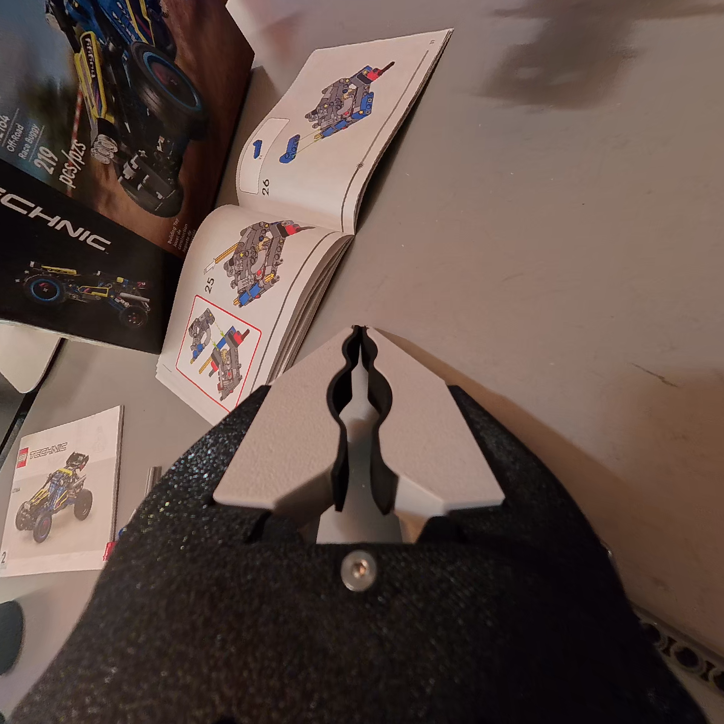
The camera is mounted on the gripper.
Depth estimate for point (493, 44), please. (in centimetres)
About 16.2 centimetres.
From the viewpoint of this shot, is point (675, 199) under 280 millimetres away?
yes
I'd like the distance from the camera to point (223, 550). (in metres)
The camera is 0.056 metres from point (223, 550).
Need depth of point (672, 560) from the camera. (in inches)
Somewhere near 3.7 inches.
